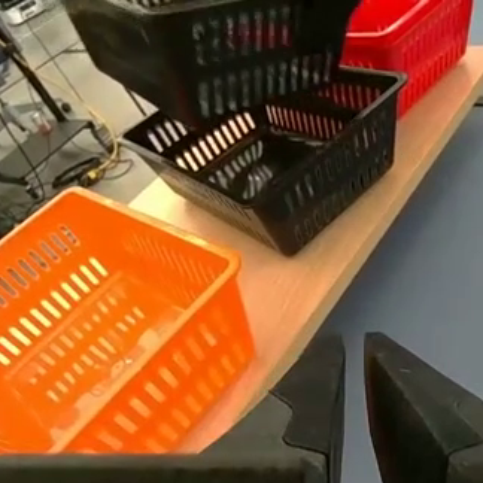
To be placed on the orange basket near (76, 348), does the black basket near (292, 184) have to go down or up in the frame? Answer: down
If the goal is to move the gripper toward the black basket near (292, 184), is the correct sideways direction left or right? Answer: left
Which side of the jaws is the orange basket near (76, 348) on in the picture, left or right? Answer: left
